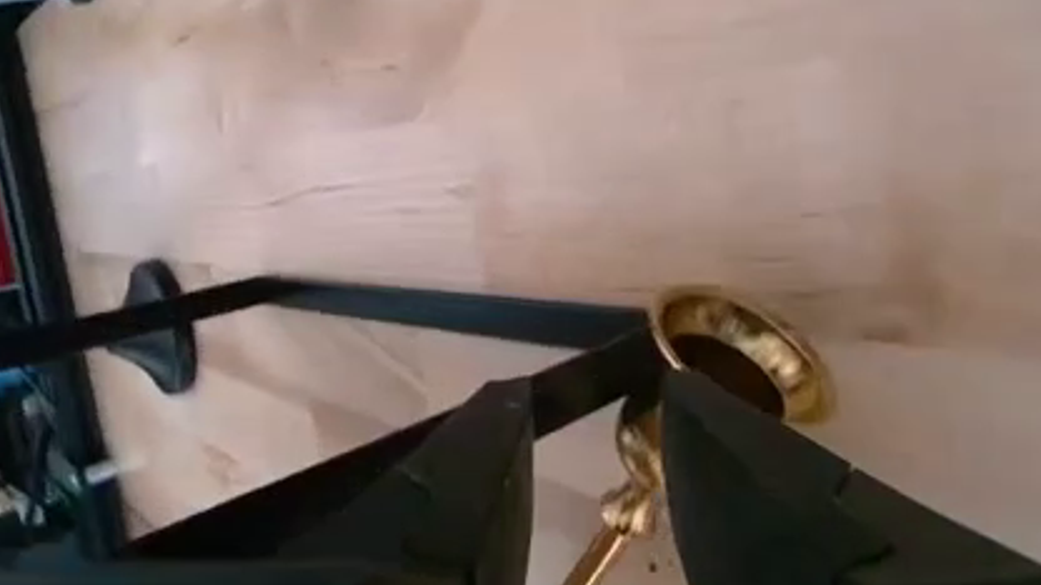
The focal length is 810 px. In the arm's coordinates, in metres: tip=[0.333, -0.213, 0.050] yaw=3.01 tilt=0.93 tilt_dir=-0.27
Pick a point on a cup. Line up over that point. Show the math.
Cup: pixel (734, 361)
Where the gripper would land: (791, 348)
Error right in the image ≈ -0.007 m
Error up in the image ≈ -0.003 m
Image right, in the arm's axes = (cos(yaw), sin(yaw)) = (cos(3.01), sin(3.01)) = (-0.991, 0.131)
Image up, in the arm's axes = (-sin(yaw), cos(yaw)) = (-0.131, -0.991)
Move = error right * image right + error up * image up = -0.007 * (-0.991, 0.131) + (-0.003) * (-0.131, -0.991) = (0.007, 0.002) m
Target = tip + move = (0.333, -0.213) + (0.007, 0.002) = (0.340, -0.211) m
Distance to move = sqrt(0.007^2 + 0.002^2) = 0.007 m
Already lined up (within 0.02 m)? 0.007 < 0.02, so yes
